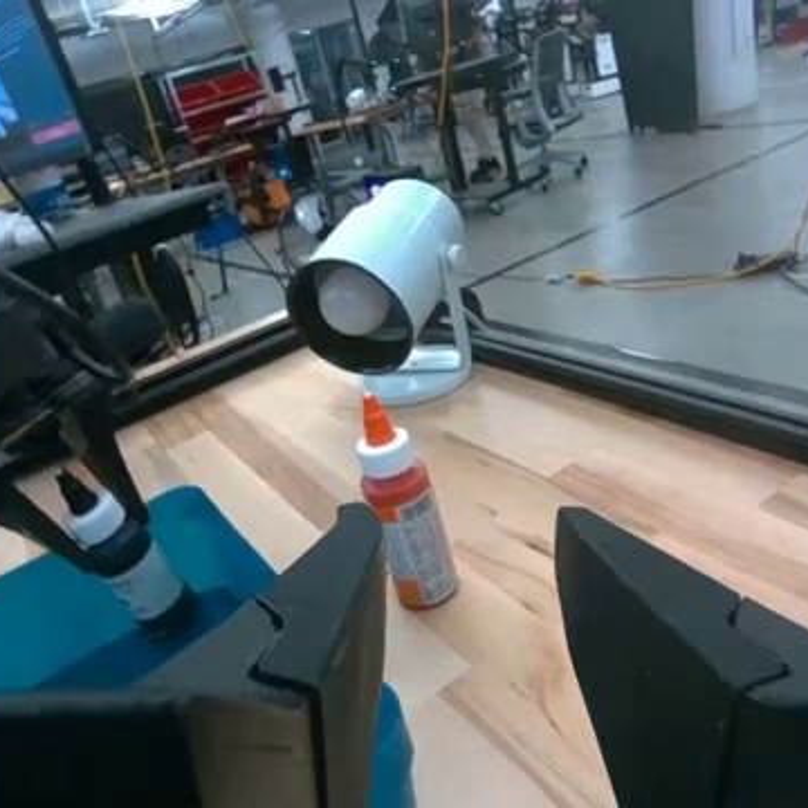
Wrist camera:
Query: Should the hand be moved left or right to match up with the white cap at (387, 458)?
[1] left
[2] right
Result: 1
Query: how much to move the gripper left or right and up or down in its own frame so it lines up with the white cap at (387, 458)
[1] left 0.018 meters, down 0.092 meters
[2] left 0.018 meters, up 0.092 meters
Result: 1
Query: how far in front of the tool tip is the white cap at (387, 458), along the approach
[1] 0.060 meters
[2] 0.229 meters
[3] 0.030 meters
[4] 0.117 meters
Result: 2
